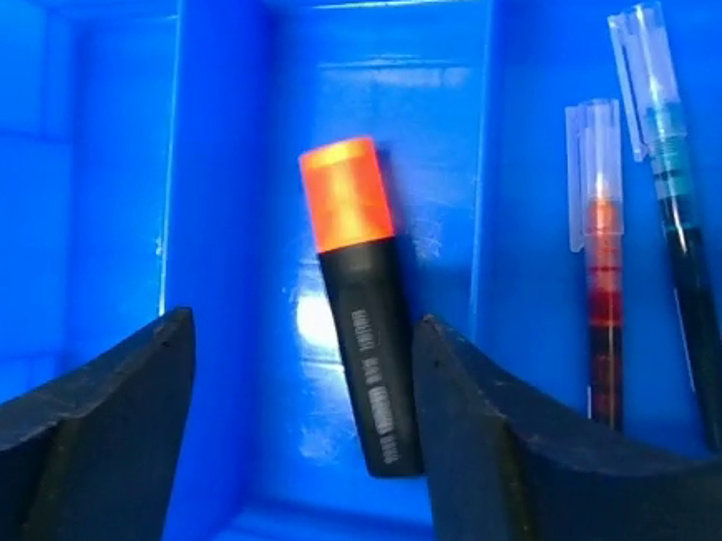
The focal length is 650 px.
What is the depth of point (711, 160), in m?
0.19
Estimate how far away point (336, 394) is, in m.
0.22
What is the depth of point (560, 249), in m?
0.20
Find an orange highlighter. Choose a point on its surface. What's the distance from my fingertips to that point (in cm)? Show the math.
Where the fingertips would meet: at (301, 326), depth ~ 14.9 cm
Orange highlighter: at (342, 176), depth ~ 20.2 cm
Ahead = object depth - fingertip depth = 20.2 - 14.9 = 5.3 cm
Right of the fingertips ~ 1.1 cm
Down from the fingertips ~ -3.9 cm
Straight-line distance = sqrt(ahead**2 + right**2 + down**2) = sqrt(5.3**2 + 1.1**2 + (-3.9)**2) = 6.7 cm
